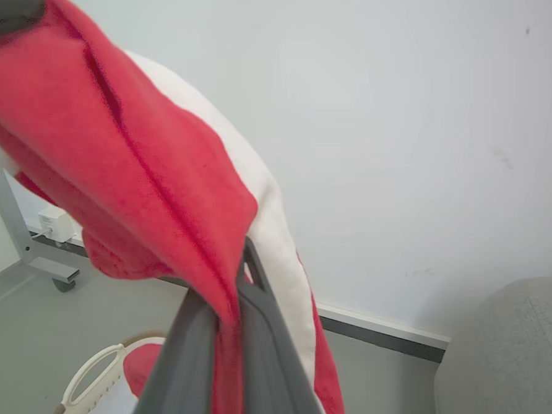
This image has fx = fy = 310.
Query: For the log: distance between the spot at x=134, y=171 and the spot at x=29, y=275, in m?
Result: about 1.050 m
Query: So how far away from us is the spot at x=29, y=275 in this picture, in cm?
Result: about 80.2 cm
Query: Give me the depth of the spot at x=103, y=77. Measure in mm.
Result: about 69 mm
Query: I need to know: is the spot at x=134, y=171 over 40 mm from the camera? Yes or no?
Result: yes
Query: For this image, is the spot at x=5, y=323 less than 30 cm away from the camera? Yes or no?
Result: no
